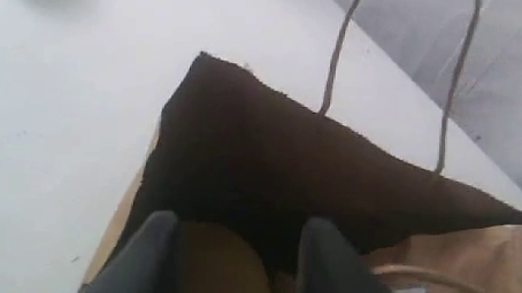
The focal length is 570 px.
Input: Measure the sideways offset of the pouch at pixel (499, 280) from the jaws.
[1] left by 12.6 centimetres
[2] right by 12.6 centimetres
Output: 2
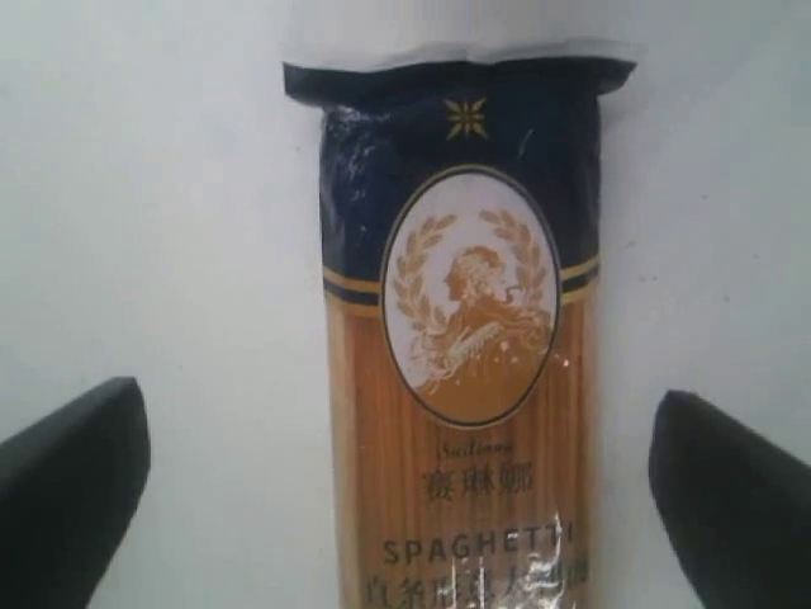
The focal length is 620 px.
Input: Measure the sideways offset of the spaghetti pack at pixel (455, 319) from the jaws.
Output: Right by 1.6 centimetres.
